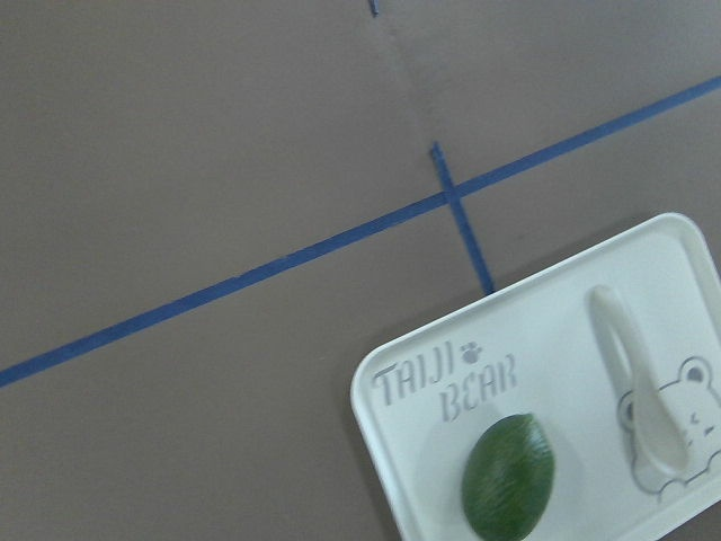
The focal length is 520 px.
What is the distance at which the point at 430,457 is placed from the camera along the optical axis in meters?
0.370

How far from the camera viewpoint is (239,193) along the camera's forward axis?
356 mm

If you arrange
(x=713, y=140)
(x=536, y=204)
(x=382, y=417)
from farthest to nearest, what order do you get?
(x=713, y=140) → (x=536, y=204) → (x=382, y=417)

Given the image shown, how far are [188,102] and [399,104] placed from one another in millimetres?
148

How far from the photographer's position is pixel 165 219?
0.345 m

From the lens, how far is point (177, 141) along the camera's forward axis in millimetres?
349

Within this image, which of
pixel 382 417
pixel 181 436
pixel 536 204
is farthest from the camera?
pixel 536 204

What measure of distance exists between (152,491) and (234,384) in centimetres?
8.3

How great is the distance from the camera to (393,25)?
0.387m

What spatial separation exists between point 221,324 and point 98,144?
0.461ft

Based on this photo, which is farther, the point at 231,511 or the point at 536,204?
the point at 536,204

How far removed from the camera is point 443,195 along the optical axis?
38.7cm

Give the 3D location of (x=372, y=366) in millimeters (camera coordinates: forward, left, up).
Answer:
(366, -8, -66)

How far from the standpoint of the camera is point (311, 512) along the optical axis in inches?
13.94

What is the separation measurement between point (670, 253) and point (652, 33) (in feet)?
0.607

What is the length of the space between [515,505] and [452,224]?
196 millimetres

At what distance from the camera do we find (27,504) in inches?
12.55

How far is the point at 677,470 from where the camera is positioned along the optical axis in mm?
407

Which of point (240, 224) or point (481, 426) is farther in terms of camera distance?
point (481, 426)

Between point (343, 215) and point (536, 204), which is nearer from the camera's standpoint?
point (343, 215)

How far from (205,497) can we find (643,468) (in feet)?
1.076

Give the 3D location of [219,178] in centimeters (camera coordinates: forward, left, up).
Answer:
(35.4, 9.6, 6.4)

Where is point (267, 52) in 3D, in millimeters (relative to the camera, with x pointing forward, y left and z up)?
(365, 65, 154)
